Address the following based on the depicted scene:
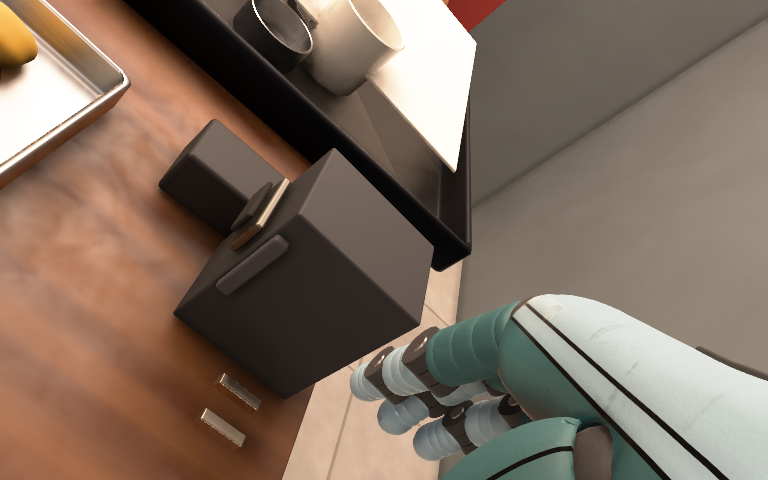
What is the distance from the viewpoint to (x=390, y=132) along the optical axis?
2.457 ft

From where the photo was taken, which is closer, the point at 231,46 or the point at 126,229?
the point at 126,229

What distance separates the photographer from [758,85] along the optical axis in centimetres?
193.6

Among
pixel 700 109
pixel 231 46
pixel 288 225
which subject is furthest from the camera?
pixel 700 109

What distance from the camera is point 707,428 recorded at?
0.064 m

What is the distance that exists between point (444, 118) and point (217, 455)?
0.553 m

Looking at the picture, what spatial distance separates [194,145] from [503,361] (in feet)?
1.155

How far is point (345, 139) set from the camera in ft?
1.850

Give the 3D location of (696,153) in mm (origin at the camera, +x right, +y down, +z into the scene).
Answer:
(1030, -285, 1922)

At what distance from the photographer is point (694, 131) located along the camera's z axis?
2.014 meters

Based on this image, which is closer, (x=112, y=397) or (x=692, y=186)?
(x=112, y=397)

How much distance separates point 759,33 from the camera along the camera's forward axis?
214.4 cm

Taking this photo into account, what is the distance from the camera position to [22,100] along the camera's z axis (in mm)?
373

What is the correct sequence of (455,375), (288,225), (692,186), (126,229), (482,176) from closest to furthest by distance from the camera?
(455,375) → (288,225) → (126,229) → (692,186) → (482,176)

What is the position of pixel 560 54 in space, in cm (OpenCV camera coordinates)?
(72.3, -76.0, 239.0)

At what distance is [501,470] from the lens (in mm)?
77

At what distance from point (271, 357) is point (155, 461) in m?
0.093

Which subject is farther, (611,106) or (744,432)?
(611,106)

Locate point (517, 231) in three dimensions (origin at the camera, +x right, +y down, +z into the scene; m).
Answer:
(0.552, -0.035, 2.414)

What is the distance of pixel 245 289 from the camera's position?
35.4cm

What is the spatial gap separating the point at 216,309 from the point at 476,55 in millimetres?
2293

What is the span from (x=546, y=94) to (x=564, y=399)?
2581mm

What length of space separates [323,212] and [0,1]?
0.907ft
